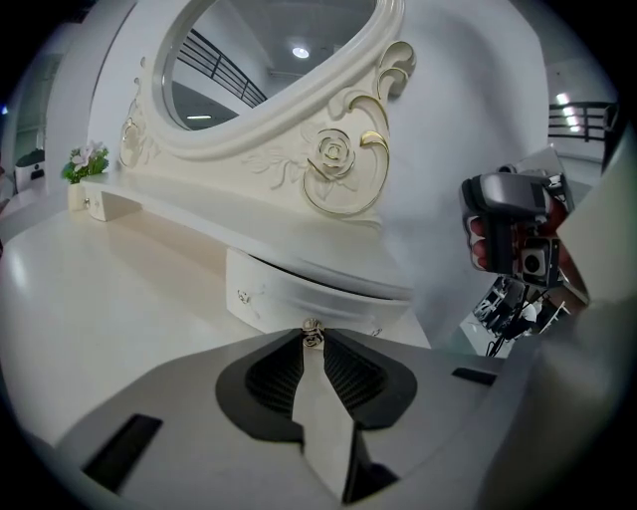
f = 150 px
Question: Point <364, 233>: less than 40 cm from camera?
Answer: Yes.

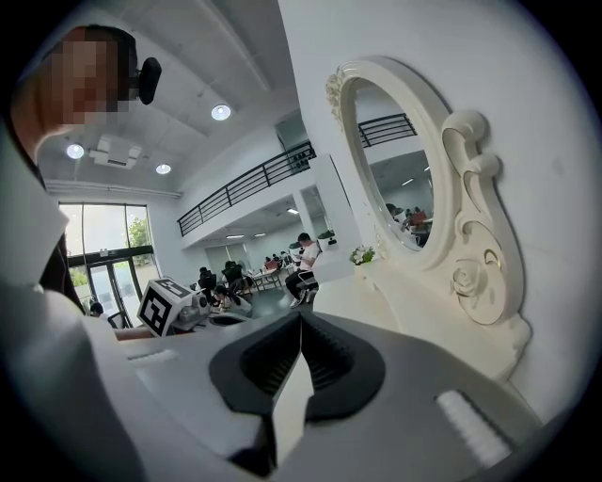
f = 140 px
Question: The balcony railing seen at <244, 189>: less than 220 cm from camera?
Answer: No.

